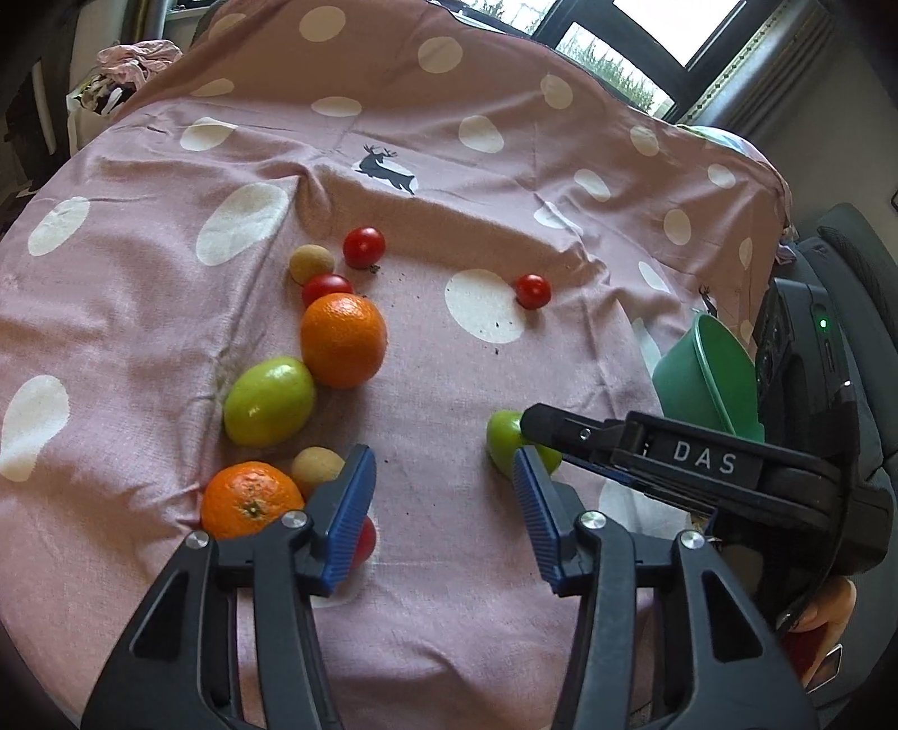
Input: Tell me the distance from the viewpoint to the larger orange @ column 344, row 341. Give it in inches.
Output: Around 5.6 inches.
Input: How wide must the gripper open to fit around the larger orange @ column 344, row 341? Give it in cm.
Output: Around 4.0 centimetres.
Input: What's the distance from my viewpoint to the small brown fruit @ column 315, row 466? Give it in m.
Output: Around 0.125 metres.
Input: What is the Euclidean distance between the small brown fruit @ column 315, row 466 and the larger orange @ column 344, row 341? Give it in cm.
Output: Around 5.3 centimetres.
